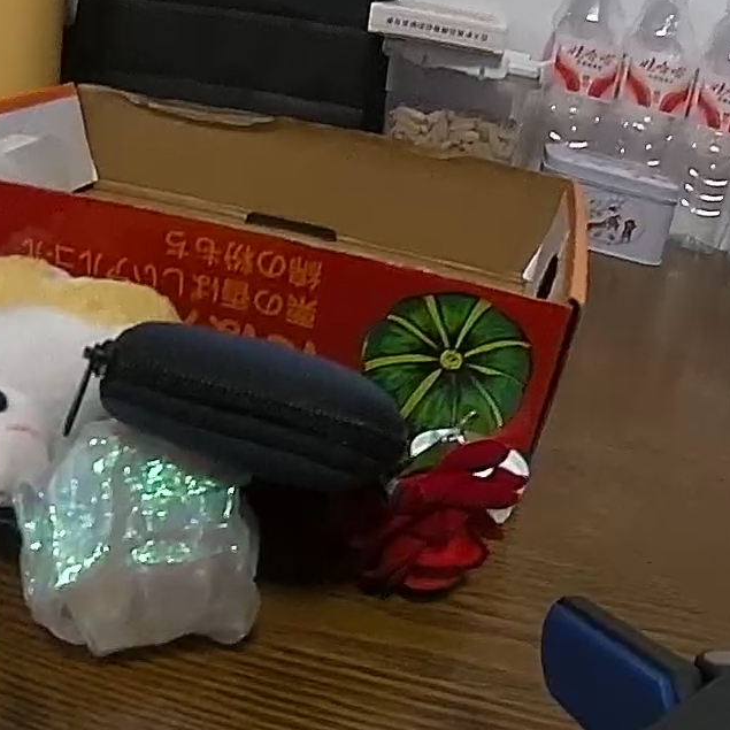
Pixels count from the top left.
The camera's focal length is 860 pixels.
Can u tell how long the dark zip pouch at (262, 408) is
=> approx. 7.2 cm
how far away is the shiny plastic wrap at (140, 544) from the dark zip pouch at (262, 408)
=> approx. 4.3 cm
For a 1 cm opening, is the dark zip pouch at (262, 408) narrow enough? Reply YES or NO.
=> NO
What does the shiny plastic wrap at (140, 544) measure across?
=> approx. 5.5 cm
Compute the depth of the dark zip pouch at (262, 408) in camera coordinates.
=> approx. 17.9 cm
